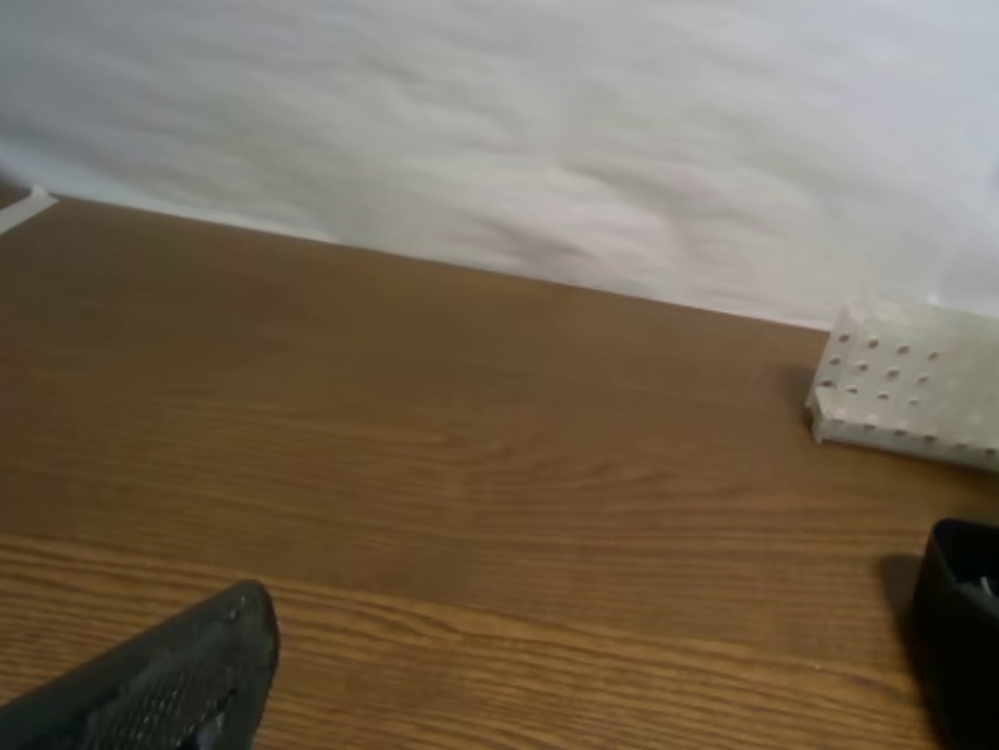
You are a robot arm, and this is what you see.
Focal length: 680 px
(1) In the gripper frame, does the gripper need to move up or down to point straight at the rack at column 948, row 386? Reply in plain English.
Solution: In the end effector's frame, pointing straight at the rack at column 948, row 386 requires the gripper to move down.
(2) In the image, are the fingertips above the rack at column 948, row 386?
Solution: No.
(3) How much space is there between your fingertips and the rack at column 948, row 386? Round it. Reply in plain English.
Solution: The Euclidean distance from the gripper fingertips to the rack is 0.44 m.
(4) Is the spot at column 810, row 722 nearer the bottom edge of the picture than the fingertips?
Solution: Yes.
